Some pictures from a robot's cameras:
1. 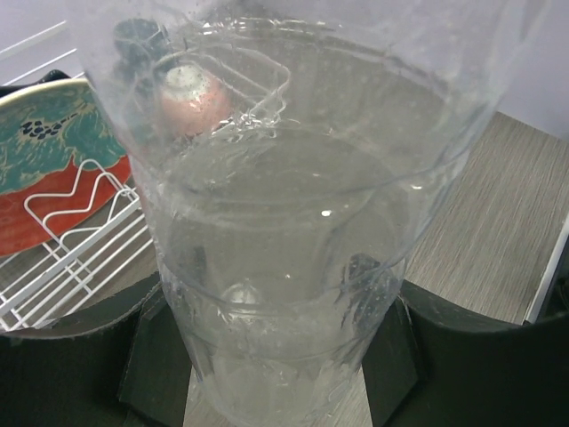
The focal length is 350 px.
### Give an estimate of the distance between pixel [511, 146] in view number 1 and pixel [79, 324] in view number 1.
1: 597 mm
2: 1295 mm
1

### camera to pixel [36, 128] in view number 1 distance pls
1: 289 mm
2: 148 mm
1

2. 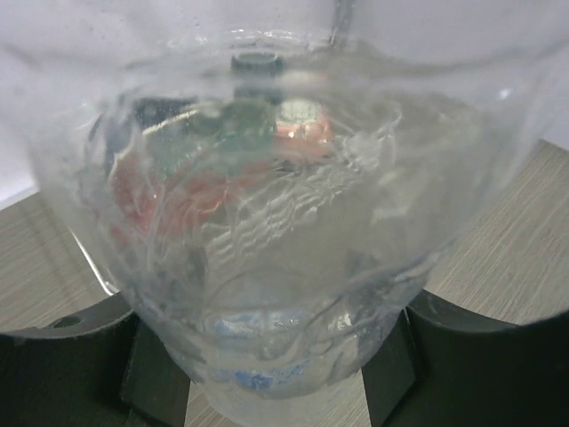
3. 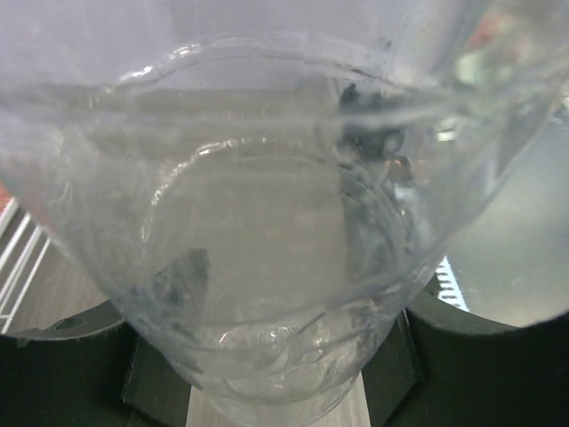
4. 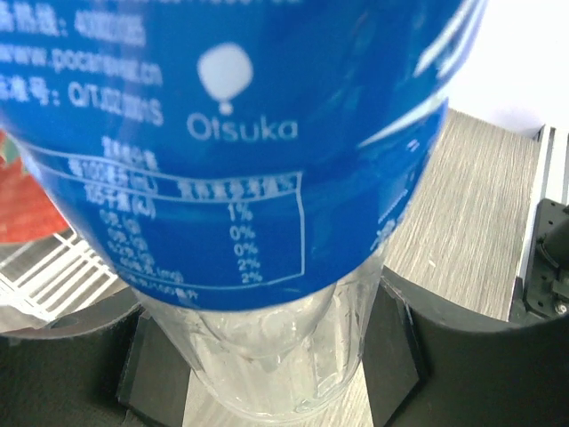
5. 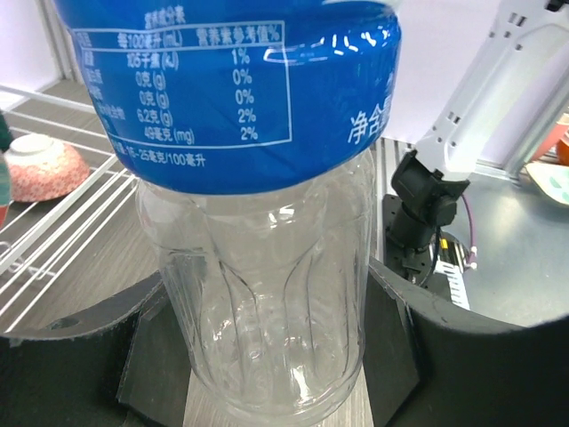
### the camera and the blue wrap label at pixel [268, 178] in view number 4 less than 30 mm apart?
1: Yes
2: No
2

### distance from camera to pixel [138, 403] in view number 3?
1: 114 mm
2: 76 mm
2

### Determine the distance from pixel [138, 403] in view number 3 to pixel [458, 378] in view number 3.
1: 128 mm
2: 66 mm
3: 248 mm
2

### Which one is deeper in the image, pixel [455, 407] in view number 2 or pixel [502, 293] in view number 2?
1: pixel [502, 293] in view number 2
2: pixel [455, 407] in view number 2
1

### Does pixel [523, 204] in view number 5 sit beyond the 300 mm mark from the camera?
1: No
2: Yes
2

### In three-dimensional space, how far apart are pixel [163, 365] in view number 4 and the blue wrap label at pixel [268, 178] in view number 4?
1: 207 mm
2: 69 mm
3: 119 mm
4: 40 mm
2

